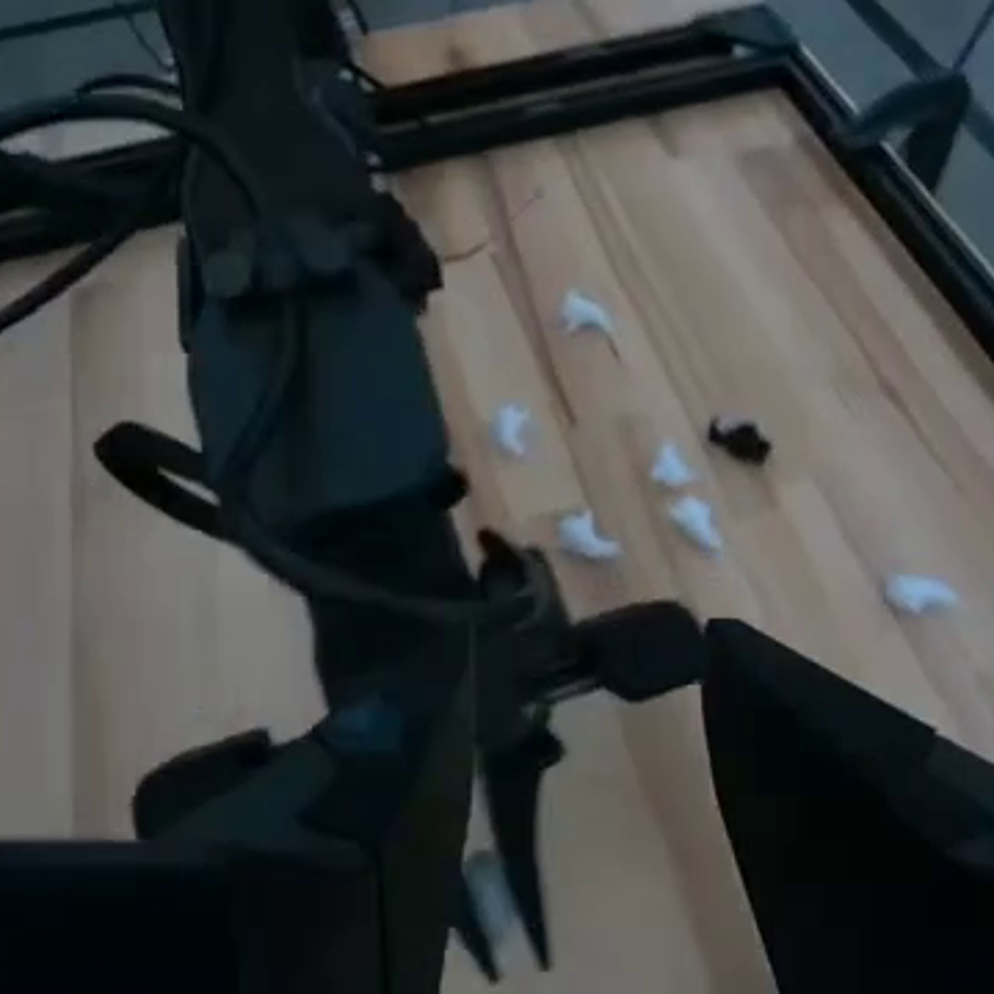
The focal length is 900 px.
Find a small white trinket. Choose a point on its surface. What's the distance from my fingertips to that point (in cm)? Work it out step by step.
Where the fingertips would meet: at (582, 653), depth ≈ 10.9 cm
Small white trinket: at (920, 595), depth ≈ 43.0 cm
Ahead = object depth - fingertip depth = 43.0 - 10.9 = 32.1 cm
Right of the fingertips ≈ 19.4 cm
Down from the fingertips ≈ 2.7 cm
Straight-line distance = sqrt(ahead^2 + right^2 + down^2) = sqrt(32.1^2 + 19.4^2 + 2.7^2) = 37.6 cm
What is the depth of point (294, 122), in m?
0.283
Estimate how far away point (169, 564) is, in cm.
47.2
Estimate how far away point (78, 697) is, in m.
0.434
